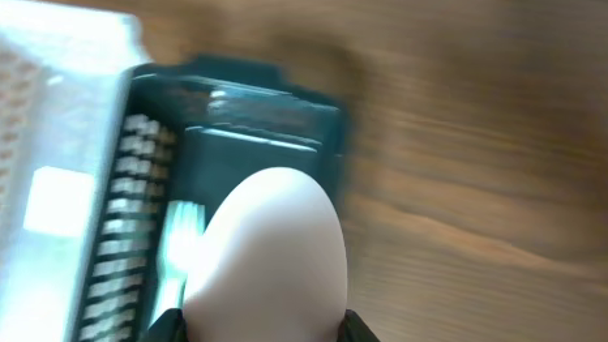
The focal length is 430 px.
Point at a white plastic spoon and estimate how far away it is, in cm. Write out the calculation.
Location: (265, 302)
Opposite edges: (185, 296), (346, 296)
Span in pixels = 346 - 185 = 161 px
True span: about 3.5 cm
Distance from the camera = focal length * true span / span in pixels = 430 * 3.5 / 161 = 9.3 cm
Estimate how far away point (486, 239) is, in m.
0.280
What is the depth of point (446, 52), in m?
0.291
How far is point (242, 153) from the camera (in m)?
0.299
